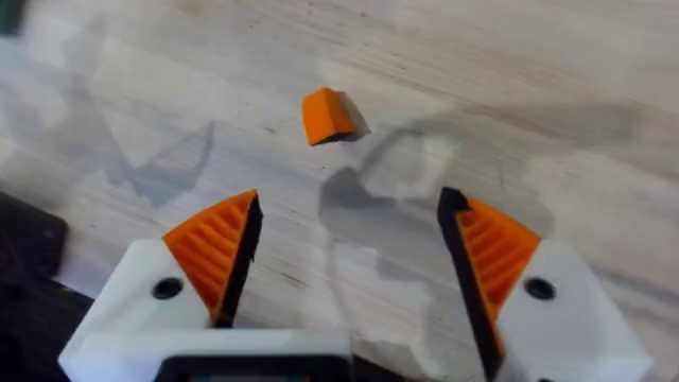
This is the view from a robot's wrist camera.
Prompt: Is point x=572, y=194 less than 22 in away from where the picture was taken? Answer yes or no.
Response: yes

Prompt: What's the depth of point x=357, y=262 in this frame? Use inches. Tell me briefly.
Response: From where the picture was taken, point x=357, y=262 is about 14 in away.

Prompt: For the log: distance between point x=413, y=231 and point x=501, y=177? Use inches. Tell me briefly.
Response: Point x=501, y=177 lies at a distance from point x=413, y=231 of about 3 in.

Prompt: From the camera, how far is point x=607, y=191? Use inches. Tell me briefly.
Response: In camera coordinates, point x=607, y=191 has a depth of 12 in.

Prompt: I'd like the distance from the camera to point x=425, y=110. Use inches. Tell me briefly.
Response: The distance between the lens and point x=425, y=110 is 13 in.

